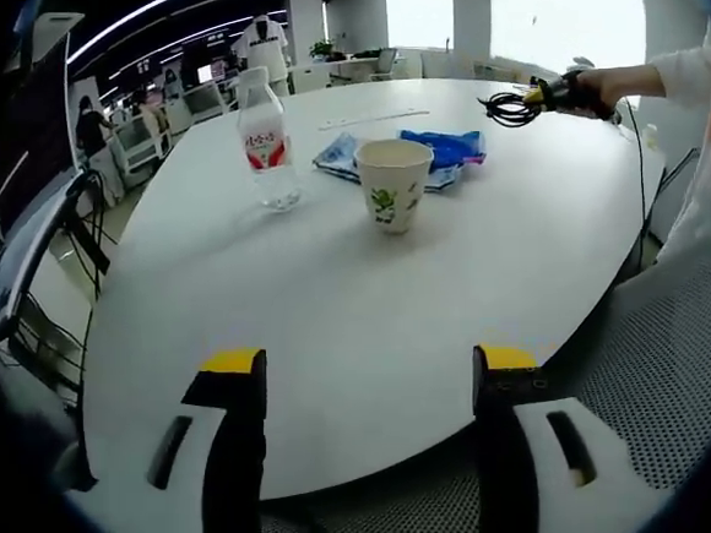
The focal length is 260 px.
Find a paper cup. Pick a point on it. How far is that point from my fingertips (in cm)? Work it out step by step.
Where the fingertips would meet: pixel (364, 336), depth ≈ 12.4 cm
Paper cup: pixel (399, 183), depth ≈ 22.3 cm
Forward = object depth - fingertip depth = 22.3 - 12.4 = 9.9 cm
Right of the fingertips ≈ 2.9 cm
Down from the fingertips ≈ -9.7 cm
Distance = √(forward² + right² + down²) = √(9.9² + 2.9² + (-9.7)²) = 14.2 cm
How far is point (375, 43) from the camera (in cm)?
416.4
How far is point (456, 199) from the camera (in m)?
0.311
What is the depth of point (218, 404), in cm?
6.2
